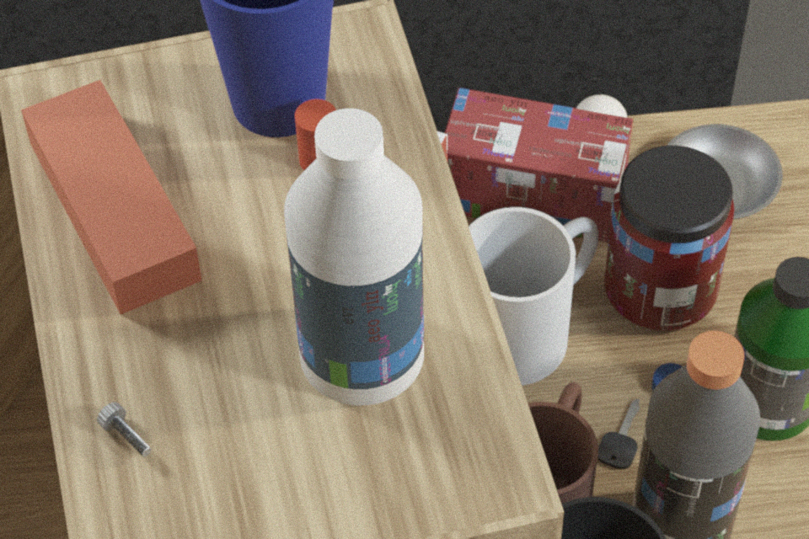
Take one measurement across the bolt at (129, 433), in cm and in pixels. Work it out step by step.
Real size ≈ 3.3 cm
Edges: (103, 408), (149, 453)
Size in pixels = √((149 − 103)² + (453 − 408)²) = 64 px
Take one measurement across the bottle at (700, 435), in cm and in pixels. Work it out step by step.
Real size ≈ 6.2 cm
Edges: (645, 426), (753, 445)
Size in pixels = √((753 − 645)² + (445 − 426)²) = 110 px
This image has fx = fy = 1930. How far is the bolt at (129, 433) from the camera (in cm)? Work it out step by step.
Distance from the camera = focal length × real size / size in pixels = 1930 × 3.3 / 64 = 99.5 cm
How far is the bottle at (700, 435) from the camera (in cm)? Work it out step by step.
Distance from the camera = focal length × real size / size in pixels = 1930 × 6.2 / 110 = 108.8 cm
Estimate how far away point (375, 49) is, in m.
1.116
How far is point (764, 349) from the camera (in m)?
1.185
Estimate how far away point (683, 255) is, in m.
1.237
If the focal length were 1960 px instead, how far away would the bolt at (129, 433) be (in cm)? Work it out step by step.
Distance from the camera = focal length × real size / size in pixels = 1960 × 3.3 / 64 = 101.1 cm
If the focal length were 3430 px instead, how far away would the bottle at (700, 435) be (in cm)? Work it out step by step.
Distance from the camera = focal length × real size / size in pixels = 3430 × 6.2 / 110 = 193.3 cm
